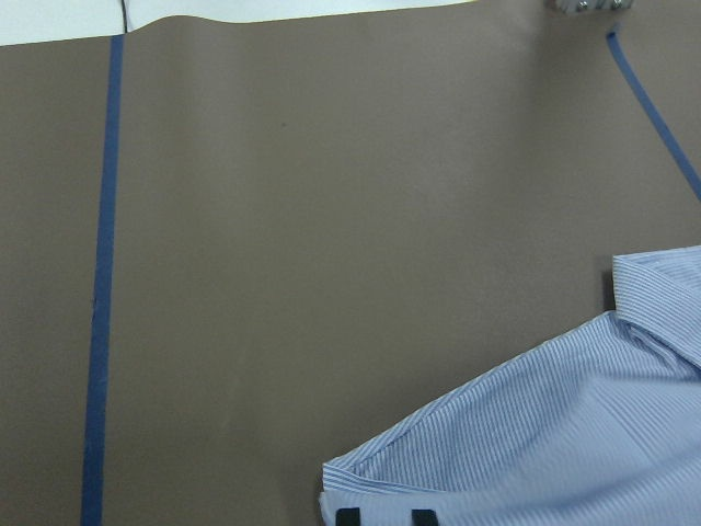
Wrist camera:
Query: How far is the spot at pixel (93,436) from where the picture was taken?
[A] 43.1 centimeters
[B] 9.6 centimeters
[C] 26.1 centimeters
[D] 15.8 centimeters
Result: C
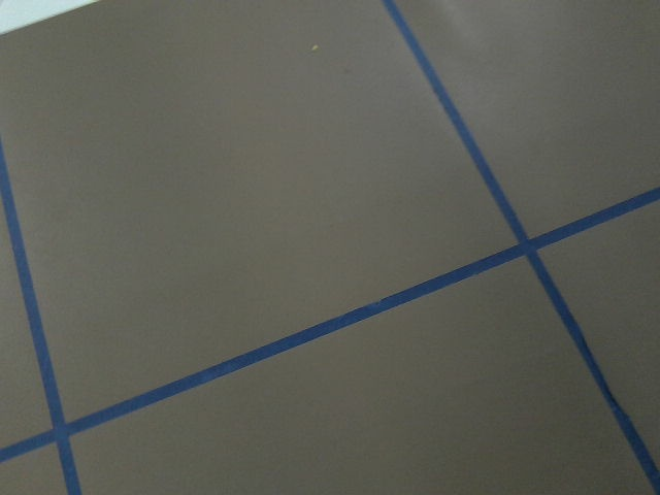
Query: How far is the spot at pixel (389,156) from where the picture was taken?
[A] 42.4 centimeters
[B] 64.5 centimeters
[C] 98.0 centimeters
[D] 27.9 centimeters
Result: A
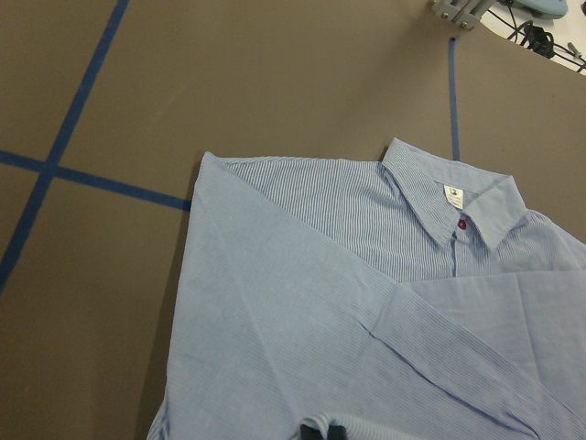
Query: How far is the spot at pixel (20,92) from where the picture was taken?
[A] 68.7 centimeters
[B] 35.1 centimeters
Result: B
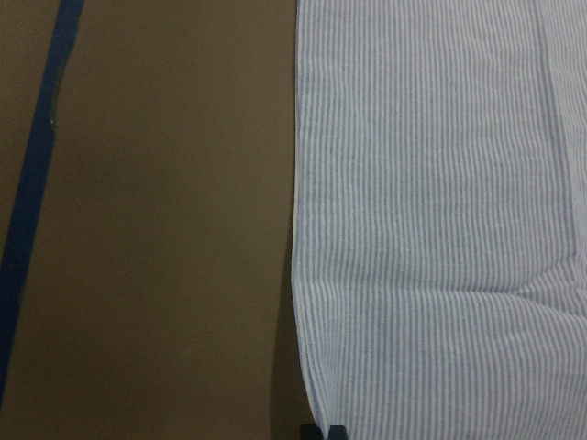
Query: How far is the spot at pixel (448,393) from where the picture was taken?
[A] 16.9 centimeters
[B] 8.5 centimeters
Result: A
